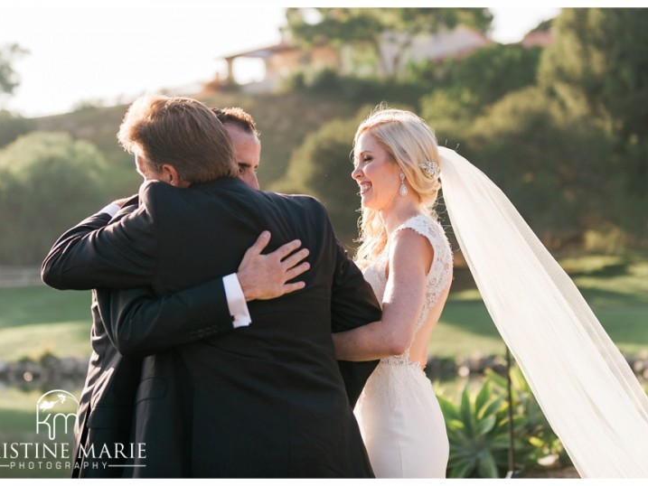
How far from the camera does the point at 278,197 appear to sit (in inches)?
91.7

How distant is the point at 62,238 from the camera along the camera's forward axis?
2.30 m

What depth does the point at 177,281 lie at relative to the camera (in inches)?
86.2

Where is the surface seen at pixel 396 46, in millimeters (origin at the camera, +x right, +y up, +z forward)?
(2261, 6148, 28145)

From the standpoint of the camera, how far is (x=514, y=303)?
3.40 meters

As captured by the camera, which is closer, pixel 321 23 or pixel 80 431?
pixel 80 431

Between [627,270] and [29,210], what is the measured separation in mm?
15102

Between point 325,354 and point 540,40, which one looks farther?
point 540,40

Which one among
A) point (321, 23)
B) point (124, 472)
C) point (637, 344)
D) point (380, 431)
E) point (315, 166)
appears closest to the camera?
point (124, 472)

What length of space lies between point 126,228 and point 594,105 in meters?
22.3

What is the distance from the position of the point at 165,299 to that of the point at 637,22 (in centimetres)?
2215

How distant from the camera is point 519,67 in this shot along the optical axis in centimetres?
2480

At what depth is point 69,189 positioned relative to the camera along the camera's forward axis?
2224 centimetres

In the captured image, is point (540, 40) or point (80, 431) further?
point (540, 40)

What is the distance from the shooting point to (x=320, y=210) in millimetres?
2365

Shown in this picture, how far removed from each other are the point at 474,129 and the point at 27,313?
11537 millimetres

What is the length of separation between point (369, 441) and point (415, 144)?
98 centimetres

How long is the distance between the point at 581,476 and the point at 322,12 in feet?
79.2

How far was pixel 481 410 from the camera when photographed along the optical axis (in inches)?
243

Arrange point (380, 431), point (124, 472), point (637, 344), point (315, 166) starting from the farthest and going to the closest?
point (315, 166), point (637, 344), point (380, 431), point (124, 472)

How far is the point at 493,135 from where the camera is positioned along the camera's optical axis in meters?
21.6

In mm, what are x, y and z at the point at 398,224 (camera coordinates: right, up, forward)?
(244, 61, 2969)

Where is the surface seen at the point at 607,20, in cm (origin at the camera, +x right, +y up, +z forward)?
(688, 540, 2187)
